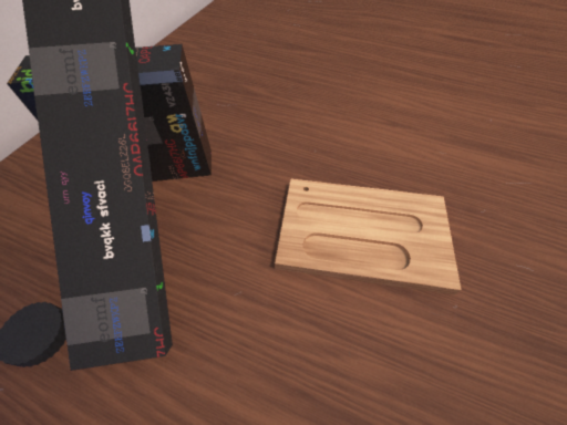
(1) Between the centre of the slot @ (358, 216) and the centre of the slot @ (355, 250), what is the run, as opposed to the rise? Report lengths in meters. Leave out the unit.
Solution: 0.034
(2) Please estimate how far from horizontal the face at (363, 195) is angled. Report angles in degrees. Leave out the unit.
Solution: 0
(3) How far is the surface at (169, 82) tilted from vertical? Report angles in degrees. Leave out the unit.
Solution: 0
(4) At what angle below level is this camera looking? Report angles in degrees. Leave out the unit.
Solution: 55
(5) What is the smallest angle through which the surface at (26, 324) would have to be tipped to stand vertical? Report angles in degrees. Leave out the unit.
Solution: 90
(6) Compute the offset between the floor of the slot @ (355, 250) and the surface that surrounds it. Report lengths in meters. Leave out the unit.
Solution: 0.005
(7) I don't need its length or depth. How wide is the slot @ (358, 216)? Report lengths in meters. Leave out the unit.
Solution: 0.020
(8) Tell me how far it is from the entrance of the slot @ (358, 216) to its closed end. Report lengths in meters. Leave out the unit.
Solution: 0.004
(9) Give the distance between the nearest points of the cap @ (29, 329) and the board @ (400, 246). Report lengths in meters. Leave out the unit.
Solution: 0.160
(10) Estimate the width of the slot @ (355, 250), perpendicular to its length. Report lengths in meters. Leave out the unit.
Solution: 0.025
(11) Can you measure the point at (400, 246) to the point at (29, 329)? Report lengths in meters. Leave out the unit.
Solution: 0.288
